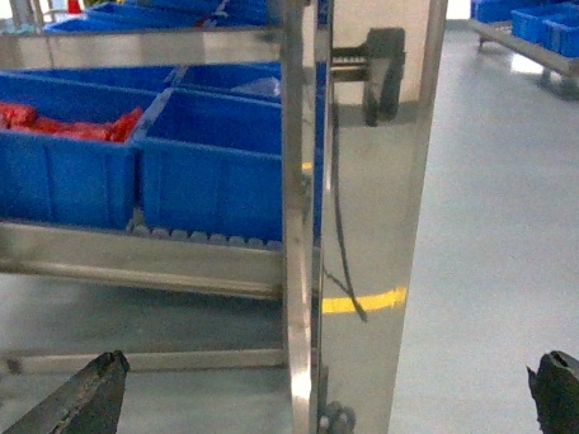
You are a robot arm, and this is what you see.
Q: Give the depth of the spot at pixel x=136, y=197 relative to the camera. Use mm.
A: 941 mm
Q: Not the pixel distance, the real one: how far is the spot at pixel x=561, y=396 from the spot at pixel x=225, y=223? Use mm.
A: 877 mm
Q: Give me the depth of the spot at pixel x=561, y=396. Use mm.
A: 88 mm
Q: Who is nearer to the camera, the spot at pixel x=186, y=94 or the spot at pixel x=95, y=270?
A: the spot at pixel x=95, y=270
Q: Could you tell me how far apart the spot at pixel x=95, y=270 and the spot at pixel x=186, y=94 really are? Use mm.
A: 454 mm
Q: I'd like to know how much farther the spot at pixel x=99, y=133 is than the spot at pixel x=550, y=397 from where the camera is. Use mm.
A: 926 mm
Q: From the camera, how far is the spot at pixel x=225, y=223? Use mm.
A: 948 mm
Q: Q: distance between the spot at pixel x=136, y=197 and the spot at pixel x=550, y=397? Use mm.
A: 914 mm
